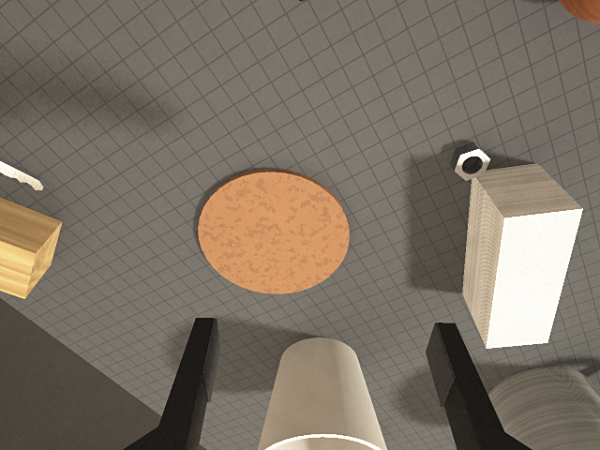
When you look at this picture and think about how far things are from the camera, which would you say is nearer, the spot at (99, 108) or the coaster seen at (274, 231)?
The spot at (99, 108).
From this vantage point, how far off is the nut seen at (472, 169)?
Its depth is about 0.223 meters.
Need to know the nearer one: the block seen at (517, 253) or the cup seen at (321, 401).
That would be the block.
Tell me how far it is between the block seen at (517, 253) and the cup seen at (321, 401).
Straight line: 0.141 meters.
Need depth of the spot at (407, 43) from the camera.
Approximately 0.192 meters.
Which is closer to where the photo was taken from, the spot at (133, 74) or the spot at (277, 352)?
Going with the spot at (133, 74).
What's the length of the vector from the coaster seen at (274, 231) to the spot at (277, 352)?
0.115 meters or so.
